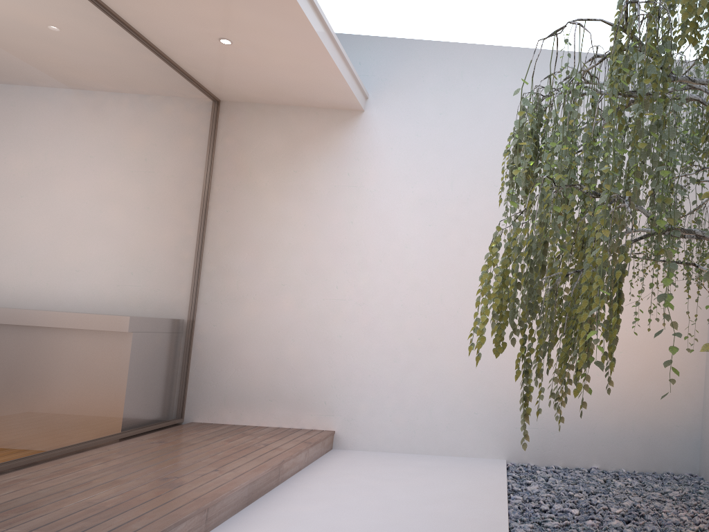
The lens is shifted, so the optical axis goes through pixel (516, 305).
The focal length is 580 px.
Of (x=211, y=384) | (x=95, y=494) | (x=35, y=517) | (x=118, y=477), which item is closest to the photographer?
(x=35, y=517)

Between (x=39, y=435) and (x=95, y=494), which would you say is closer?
(x=95, y=494)

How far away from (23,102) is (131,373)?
1703mm

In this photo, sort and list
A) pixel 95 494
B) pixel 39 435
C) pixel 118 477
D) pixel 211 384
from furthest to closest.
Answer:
pixel 211 384 → pixel 39 435 → pixel 118 477 → pixel 95 494

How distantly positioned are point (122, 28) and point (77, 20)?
356mm

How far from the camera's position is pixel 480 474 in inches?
154

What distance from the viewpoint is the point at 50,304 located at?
300 centimetres

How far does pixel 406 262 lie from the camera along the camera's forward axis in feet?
14.7

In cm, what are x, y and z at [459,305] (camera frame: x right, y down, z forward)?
(-45, 0, 447)

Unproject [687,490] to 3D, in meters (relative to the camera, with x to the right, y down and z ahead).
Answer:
(1.18, 1.26, 3.96)

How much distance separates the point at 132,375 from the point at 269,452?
1084mm

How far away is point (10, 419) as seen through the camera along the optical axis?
9.22 feet

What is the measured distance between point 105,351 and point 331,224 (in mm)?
1683

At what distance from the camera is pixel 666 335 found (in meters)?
4.50

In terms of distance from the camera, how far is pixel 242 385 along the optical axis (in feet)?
14.4

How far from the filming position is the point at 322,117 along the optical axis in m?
4.51

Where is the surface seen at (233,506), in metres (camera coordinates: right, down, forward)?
(-1.33, 0.95, 2.76)

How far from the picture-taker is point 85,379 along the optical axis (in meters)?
3.30

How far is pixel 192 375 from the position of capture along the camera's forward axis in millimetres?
4385

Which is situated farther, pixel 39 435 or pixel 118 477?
pixel 39 435

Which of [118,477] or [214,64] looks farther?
[214,64]

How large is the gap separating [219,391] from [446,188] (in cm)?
228

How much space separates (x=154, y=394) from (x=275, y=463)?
4.49 ft
